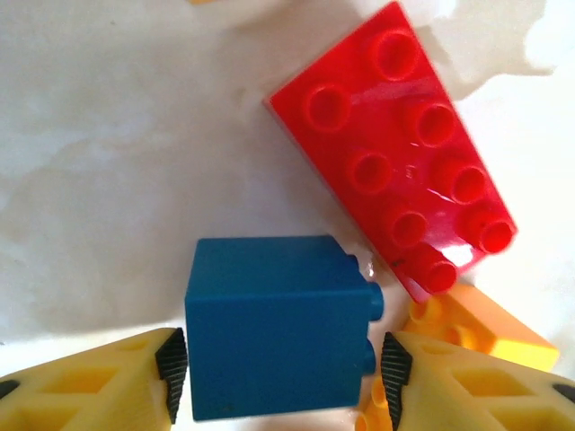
To pick up the red eight-stud brick at (395, 157), how wide is it across?
Options: 4.7 centimeters | 1.9 centimeters | 7.4 centimeters | 3.0 centimeters
3.0 centimeters
What gripper opening do I need for the blue brick at (274, 328)?
Options: 18.6 centimeters | 4.2 centimeters | 6.9 centimeters | 11.4 centimeters
4.2 centimeters
Estimate the distance from the camera to the orange brick at (467, 332).
Options: 17.8 centimeters | 2.2 centimeters | 8.9 centimeters | 4.5 centimeters
8.9 centimeters
